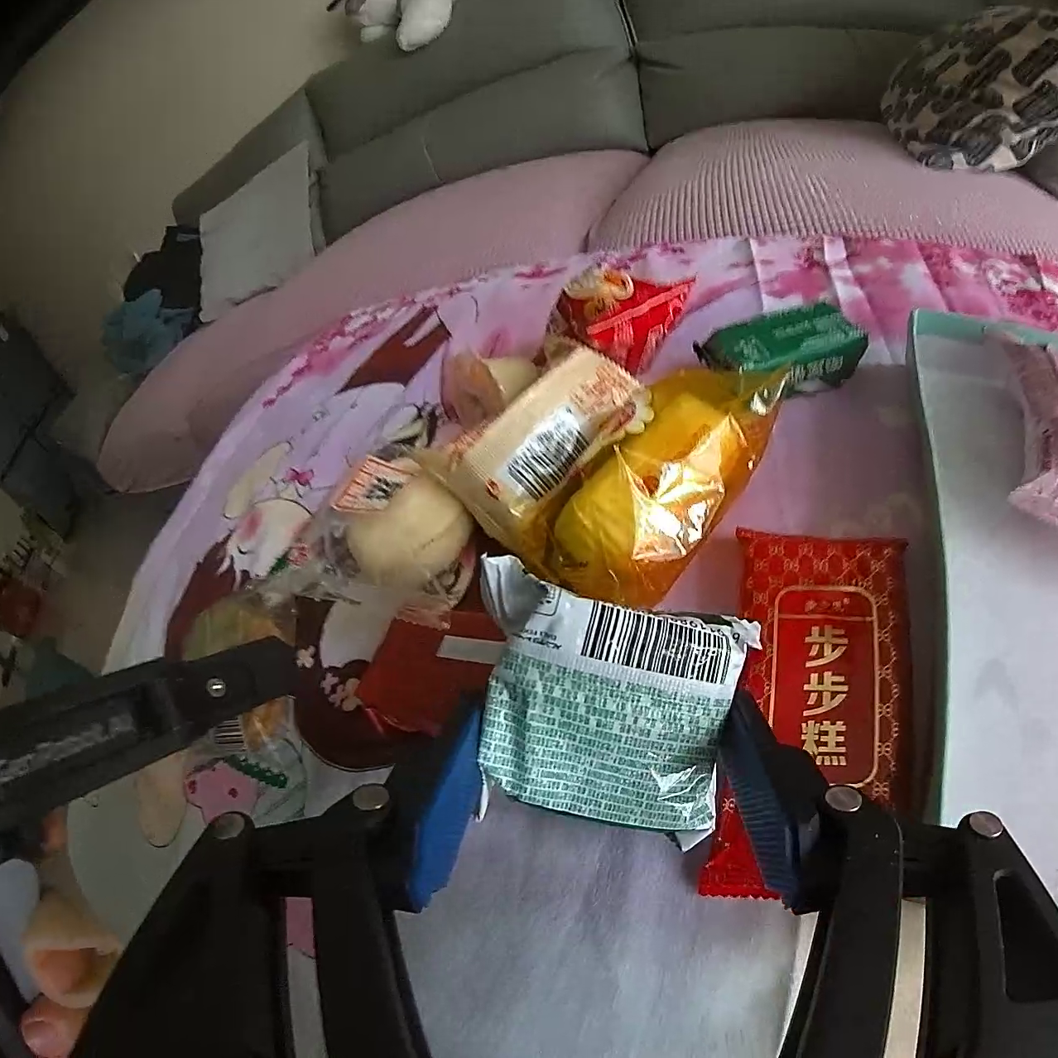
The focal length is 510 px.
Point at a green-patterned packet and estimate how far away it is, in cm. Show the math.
Pixel: (607, 704)
Edges: (493, 673), (718, 735)
Apparent span = √((718 − 493)² + (735 − 673)²) = 233 px
True span ≈ 5.1 cm
Depth = focal length × true span / apparent span = 510 × 5.1 / 233 = 11.2 cm
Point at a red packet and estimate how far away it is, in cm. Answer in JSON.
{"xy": [616, 312], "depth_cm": 20.3}
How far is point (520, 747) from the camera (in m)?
0.105
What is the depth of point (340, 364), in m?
0.349
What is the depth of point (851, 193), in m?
0.315
